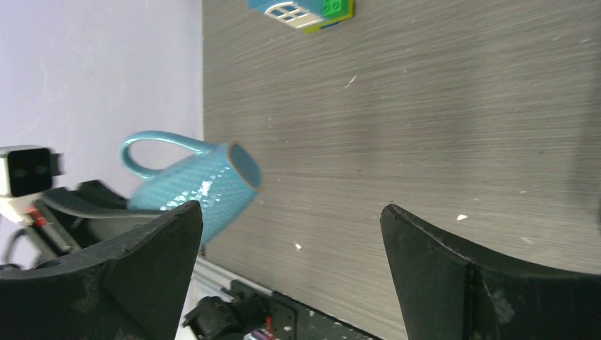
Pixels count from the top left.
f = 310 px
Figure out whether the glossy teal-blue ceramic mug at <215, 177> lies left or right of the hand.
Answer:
Left
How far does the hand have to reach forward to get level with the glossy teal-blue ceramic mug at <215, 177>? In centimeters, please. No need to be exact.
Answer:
7 centimeters
